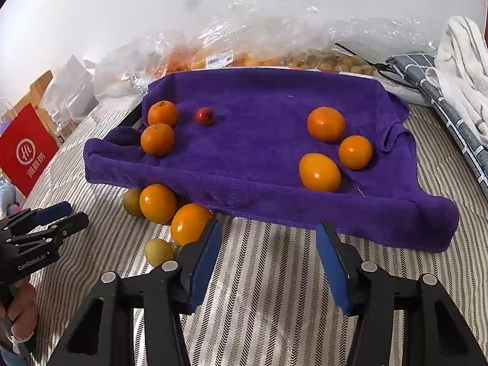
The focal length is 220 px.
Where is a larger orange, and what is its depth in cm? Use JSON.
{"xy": [325, 122], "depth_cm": 20.5}
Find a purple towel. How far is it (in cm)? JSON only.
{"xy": [238, 165], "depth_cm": 20.8}
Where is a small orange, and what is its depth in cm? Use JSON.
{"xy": [354, 151], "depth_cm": 18.0}
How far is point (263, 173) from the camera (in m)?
0.198
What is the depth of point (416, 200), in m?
0.128
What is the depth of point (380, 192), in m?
0.167
